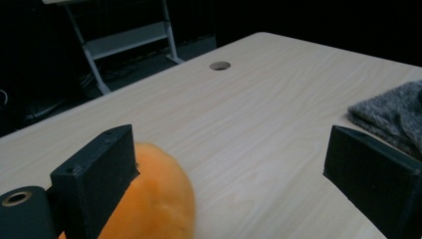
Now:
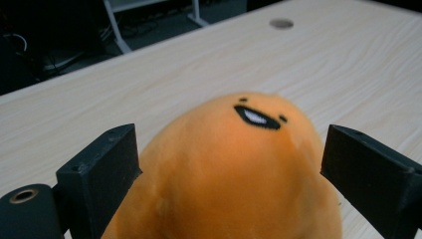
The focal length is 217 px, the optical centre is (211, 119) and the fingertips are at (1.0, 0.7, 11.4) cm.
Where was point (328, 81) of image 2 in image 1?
[248, 115]
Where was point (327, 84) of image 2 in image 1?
[247, 118]
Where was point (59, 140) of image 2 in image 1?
out of view
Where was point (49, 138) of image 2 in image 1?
out of view
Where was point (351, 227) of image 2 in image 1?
out of view
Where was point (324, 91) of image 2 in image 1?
[243, 125]
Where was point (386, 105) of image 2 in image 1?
[292, 132]
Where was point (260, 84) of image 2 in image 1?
[190, 123]
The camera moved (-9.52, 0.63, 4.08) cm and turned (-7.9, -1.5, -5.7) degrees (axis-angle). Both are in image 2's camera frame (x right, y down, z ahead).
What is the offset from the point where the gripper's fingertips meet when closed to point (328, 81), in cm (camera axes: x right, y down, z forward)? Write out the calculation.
Match in image 1: (248, 115)
Lens distortion: small
With the camera's turn undone = (248, 115) rotated by (7.9, 1.5, 5.7) degrees = (256, 89)
Parallax in x = 256 − 328 = -72 px
Pixels from centre = 256 − 211 = 45 px
Depth = (focal length × move right − pixels from centre × move ahead) / parallax = (217 × (-9.52) − 45 × 4.08) / (-72) = (-2065.84 − 183.6) / (-72) = -2249.44 / (-72) = 31.2 cm
Right of the camera ≈ 17.1 cm
Down from the camera ≈ -5.6 cm
From the fingertips = (right, down, depth) − fingertips = (17.1, -5.6, 31.2) − (1.0, 0.7, 11.4) = (16.1, -6.3, 19.8) cm
Would closing now pinch that exact spot? no
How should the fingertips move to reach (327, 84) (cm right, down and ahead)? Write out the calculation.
Match in image 1: (247, 118)
Lens distortion: small
With the camera's turn undone = (247, 118) rotated by (7.9, 1.5, 5.7) degrees = (255, 92)
Parallax in x = 255 − 327 = -72 px
Pixels from centre = 255 − 211 = 44 px
Depth = (focal length × move right − pixels from centre × move ahead) / parallax = (217 × (-9.52) − 44 × 4.08) / (-72) = (-2065.84 − 179.52) / (-72) = -2245.36 / (-72) = 31.2 cm
Right of the camera ≈ 17.0 cm
Down from the camera ≈ -5.2 cm
From the fingertips = (right, down, depth) − fingertips = (17.0, -5.2, 31.2) − (1.0, 0.7, 11.4) = (16.0, -5.9, 19.8) cm
Would closing now pinch that exact spot? no
